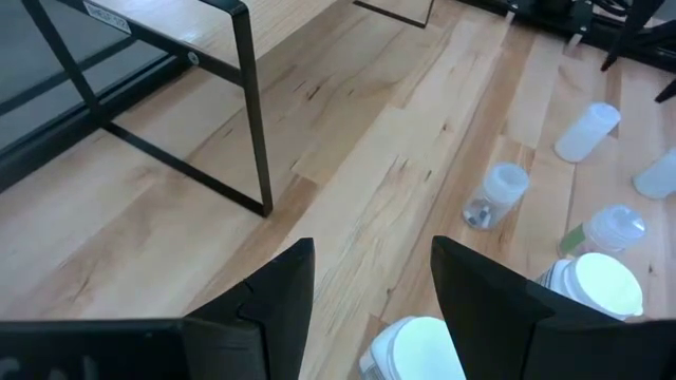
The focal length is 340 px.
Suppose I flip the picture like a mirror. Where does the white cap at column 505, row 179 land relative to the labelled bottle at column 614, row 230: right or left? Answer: right
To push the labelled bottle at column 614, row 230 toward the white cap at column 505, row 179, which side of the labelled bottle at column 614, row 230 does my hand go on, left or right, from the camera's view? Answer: right
